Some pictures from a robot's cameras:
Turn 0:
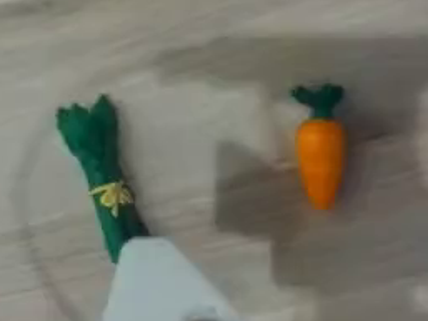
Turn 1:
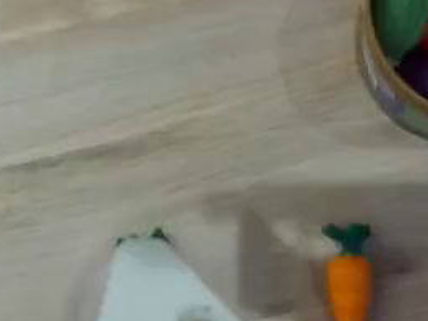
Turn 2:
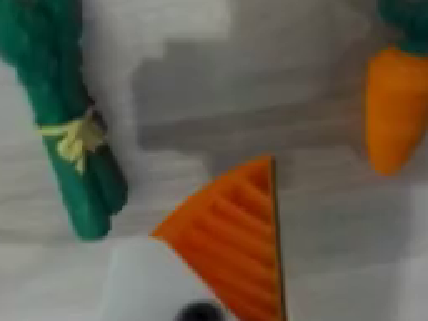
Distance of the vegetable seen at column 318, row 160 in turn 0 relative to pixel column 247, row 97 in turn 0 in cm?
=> 6.8
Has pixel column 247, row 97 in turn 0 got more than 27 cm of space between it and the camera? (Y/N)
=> Y
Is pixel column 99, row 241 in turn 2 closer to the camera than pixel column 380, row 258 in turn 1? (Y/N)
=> Y
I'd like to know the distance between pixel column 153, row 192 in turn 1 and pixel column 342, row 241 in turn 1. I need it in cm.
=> 14.3
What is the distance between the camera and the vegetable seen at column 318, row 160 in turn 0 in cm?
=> 35.5
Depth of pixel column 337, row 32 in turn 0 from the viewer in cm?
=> 38.7
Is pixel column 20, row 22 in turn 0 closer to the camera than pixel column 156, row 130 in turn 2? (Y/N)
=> N
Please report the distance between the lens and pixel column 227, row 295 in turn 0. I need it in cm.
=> 38.6
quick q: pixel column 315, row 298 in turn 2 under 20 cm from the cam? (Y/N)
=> N
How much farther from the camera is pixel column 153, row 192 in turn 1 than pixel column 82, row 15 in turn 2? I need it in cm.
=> 21.7
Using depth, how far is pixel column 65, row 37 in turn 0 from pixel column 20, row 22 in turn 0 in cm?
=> 3.0
